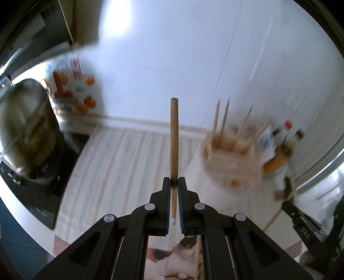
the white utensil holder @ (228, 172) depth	20.6 centimetres.
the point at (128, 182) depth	37.4 centimetres.
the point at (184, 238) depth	29.2 centimetres.
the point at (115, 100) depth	41.3 centimetres.
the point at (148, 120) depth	47.7 centimetres.
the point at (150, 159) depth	43.5 centimetres.
